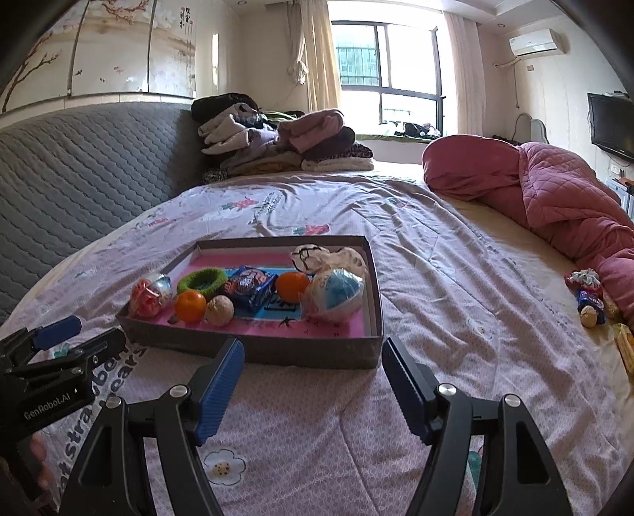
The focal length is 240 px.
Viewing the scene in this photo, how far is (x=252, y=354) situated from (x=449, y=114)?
3532 millimetres

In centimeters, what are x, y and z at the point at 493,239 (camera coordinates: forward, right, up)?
(42.1, 38.9, 8.4)

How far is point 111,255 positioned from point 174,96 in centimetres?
150.0

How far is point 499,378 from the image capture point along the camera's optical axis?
16.0cm

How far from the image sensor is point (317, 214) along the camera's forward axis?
0.551m

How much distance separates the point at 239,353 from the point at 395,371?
7.1cm

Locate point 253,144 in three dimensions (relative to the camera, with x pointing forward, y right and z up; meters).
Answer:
(1.178, -0.342, 0.737)

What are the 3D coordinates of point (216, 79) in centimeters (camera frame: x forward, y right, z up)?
(160.8, -93.7, 189.3)

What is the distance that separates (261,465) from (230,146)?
4.570 feet

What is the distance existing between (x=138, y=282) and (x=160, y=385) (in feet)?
0.448

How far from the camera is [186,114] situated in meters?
1.099

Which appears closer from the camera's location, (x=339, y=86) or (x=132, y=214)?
(x=132, y=214)

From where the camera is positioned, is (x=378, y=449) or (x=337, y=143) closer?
(x=378, y=449)

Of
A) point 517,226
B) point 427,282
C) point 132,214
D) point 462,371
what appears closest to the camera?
point 462,371

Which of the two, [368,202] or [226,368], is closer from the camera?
[226,368]

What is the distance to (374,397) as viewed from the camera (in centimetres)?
16.9

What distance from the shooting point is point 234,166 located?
125.2cm

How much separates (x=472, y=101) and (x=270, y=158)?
2.577 meters

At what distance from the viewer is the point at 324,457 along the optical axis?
0.430ft

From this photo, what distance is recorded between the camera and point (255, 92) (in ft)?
7.098

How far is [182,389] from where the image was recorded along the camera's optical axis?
2.78 inches

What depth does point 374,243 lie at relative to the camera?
1.358 ft

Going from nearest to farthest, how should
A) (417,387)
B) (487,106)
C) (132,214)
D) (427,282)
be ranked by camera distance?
1. (417,387)
2. (427,282)
3. (132,214)
4. (487,106)
